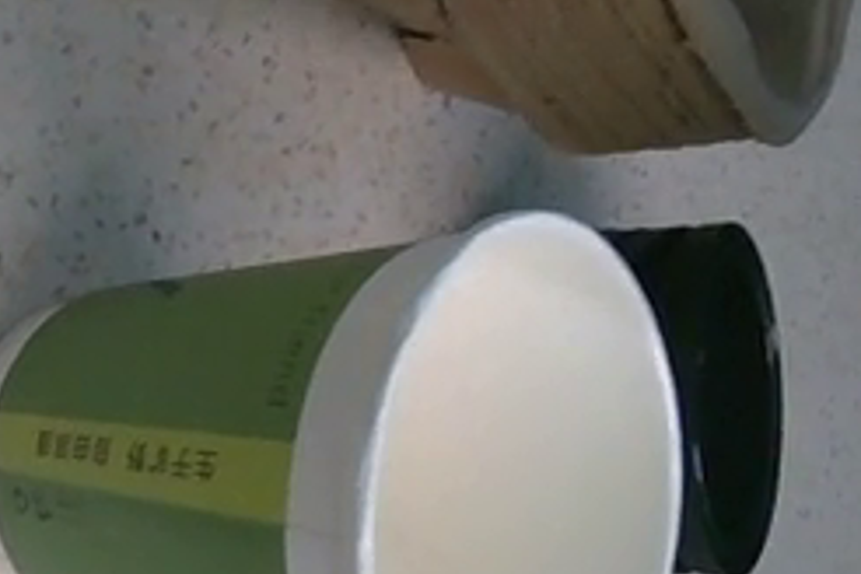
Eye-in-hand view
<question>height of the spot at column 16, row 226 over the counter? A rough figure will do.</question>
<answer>0 cm</answer>
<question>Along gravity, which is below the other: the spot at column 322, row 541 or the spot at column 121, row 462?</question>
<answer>The spot at column 121, row 462</answer>
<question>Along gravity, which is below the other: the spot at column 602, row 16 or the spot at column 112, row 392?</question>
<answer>The spot at column 112, row 392</answer>
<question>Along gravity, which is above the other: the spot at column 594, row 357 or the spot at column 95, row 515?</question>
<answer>The spot at column 594, row 357</answer>
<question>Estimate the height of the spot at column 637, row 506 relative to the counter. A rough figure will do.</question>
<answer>11 cm</answer>
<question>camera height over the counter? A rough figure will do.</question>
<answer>22 cm</answer>
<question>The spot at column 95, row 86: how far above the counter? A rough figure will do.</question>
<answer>0 cm</answer>
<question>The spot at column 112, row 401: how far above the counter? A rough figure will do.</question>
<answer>5 cm</answer>
